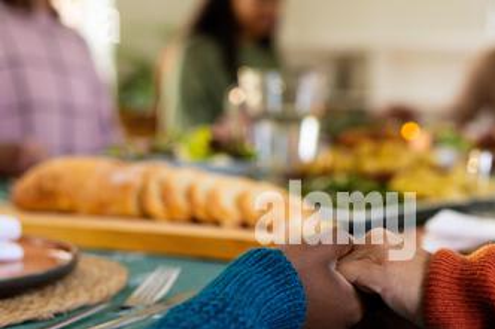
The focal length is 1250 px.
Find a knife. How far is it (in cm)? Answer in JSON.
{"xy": [102, 328], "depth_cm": 95.9}
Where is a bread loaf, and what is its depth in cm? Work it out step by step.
Pixel: (146, 191)
Edge pixels: (15, 185), (310, 209)
Apparent span = √((310 - 15)² + (209 - 185)²) = 296 px
Real span ≈ 35.9 cm
Distance from the camera = focal length × real span / apparent span = 1250 × 35.9 / 296 = 151.6 cm
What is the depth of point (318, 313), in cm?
92.2
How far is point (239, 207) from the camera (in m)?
1.45
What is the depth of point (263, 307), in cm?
86.9
